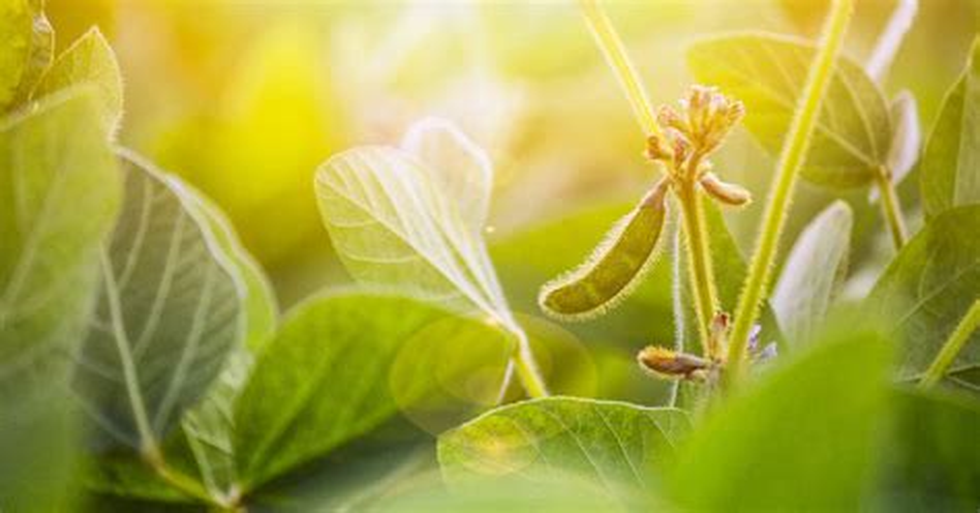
The distance of the bud cluster at pixel (697,139) from the fuzzy green pod at pixel (610,263) is about 36 mm.
The range from the camera to the broad green leaf at pixel (158,313) is 477 mm.
Physically, the fuzzy green pod at pixel (610,263) is about 39 mm in length.
The width across the bud cluster at pixel (697,139) works out to 22 mm.
